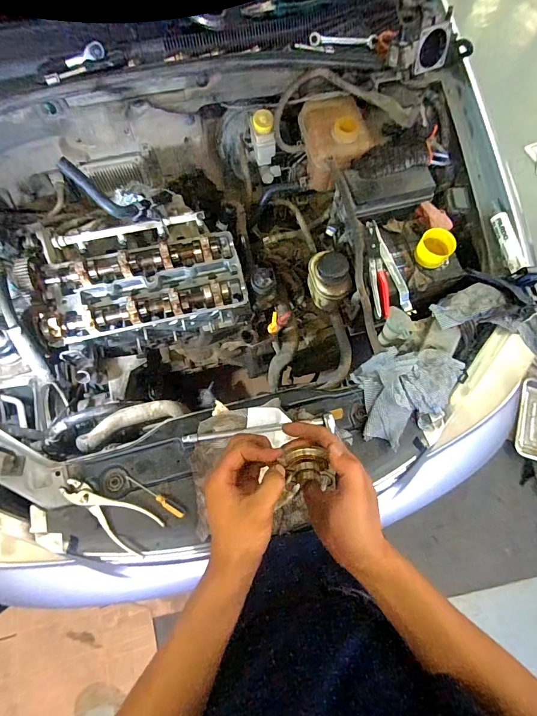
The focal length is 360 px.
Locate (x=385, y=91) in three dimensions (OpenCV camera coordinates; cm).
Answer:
(27.5, -62.4, 84.1)

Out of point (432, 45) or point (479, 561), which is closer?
point (432, 45)

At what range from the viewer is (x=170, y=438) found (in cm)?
68.2

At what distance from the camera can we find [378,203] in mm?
806

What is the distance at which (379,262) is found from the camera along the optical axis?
0.777 meters

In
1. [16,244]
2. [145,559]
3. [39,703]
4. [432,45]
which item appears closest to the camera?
[145,559]

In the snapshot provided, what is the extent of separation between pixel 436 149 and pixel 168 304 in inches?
29.11

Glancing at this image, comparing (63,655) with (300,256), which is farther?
(63,655)

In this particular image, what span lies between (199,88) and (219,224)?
0.295m

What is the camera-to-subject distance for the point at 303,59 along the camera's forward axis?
82.6 centimetres

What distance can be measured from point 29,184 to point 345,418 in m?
1.010

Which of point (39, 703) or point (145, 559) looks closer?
point (145, 559)

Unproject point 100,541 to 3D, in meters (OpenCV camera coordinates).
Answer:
(-0.309, 0.338, 0.662)

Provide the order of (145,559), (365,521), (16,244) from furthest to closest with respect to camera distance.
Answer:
(16,244) → (145,559) → (365,521)

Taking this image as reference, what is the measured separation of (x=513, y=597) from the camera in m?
1.364

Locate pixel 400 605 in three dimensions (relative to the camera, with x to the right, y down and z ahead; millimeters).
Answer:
(128, 240, 348)

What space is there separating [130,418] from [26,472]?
0.667 feet

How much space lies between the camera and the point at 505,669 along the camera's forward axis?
330 mm

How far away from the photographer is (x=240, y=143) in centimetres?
94.0

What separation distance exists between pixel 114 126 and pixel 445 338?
921mm

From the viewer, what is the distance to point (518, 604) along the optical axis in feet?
4.462

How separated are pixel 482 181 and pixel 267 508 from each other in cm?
87.4

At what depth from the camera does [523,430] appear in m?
1.478
